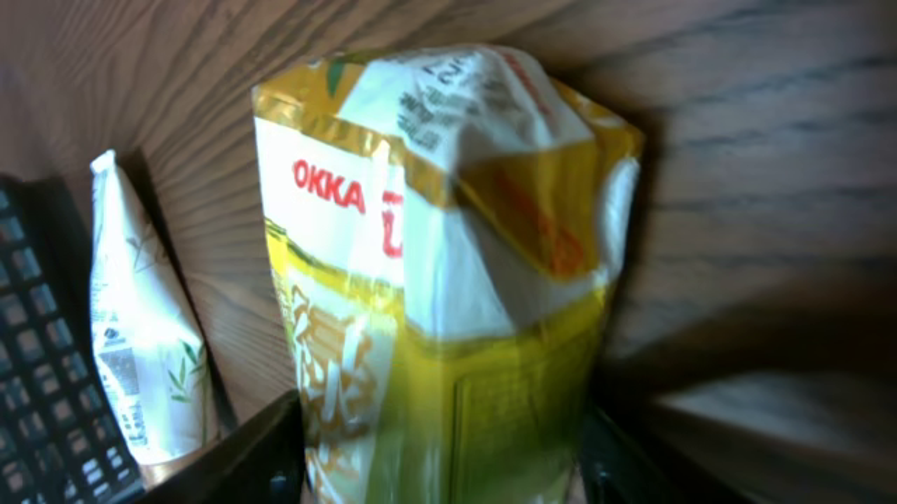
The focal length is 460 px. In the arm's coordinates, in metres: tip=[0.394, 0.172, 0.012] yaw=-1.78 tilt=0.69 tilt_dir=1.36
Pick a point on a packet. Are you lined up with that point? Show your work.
Packet: pixel (450, 168)
Spot straight below the gripper: (443, 416)
Gap right in the image ≈ 0.012 m
Gap up in the image ≈ 0.057 m
Image right, in the arm's axes = (cos(yaw), sin(yaw)) = (cos(-1.78), sin(-1.78)) = (-0.208, -0.978)
Image up, in the arm's axes = (-sin(yaw), cos(yaw)) = (0.978, -0.208)
Move = gap right · image right + gap up · image up = 0.012 · (-0.208, -0.978) + 0.057 · (0.978, -0.208) = (0.053, -0.024) m
New position = tip + move = (0.394, 0.172) + (0.053, -0.024) = (0.447, 0.148) m
Distance to move = √(0.053² + (-0.024)²) = 0.058 m
Lined up (within 0.02 m)? 0.058 ≥ 0.02, so no
